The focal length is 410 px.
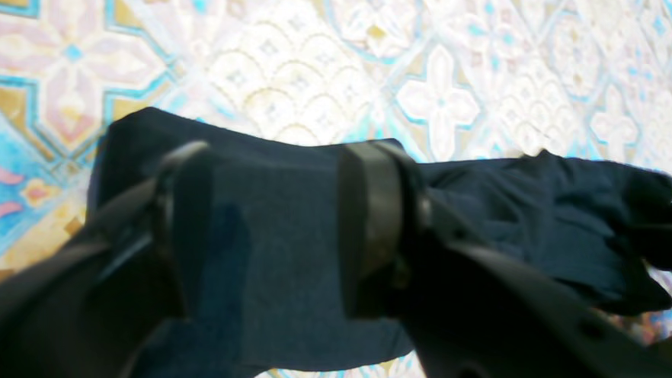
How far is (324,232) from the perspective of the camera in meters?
0.216

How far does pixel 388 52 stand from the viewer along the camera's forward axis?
297 mm

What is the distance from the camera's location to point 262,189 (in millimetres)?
199

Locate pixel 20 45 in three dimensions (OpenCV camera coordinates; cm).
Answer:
(-14.4, -6.6, 17.4)

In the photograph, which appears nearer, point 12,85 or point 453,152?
point 12,85

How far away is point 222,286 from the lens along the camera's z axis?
198mm

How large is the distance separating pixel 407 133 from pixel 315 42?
0.091 metres

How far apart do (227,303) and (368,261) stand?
13.4cm

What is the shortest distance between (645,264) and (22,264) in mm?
504

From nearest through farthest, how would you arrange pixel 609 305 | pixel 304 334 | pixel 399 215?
pixel 399 215 → pixel 304 334 → pixel 609 305

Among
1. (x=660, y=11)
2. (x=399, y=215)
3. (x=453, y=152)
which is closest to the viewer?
(x=399, y=215)

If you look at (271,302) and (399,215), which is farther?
(271,302)

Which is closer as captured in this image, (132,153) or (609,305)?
(132,153)

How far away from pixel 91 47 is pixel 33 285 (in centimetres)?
17.1

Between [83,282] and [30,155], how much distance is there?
0.479 feet

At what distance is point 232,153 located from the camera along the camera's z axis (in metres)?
0.195

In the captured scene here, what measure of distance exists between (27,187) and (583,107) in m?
0.466

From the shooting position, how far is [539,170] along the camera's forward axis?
0.346 m

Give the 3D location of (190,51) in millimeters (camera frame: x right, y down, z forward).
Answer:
(-79, -75, 218)

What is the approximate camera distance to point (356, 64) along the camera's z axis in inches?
11.05

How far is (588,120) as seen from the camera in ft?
1.433

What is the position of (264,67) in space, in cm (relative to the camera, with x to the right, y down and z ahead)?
(-4.3, -7.2, 24.2)

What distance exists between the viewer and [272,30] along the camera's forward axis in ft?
0.809
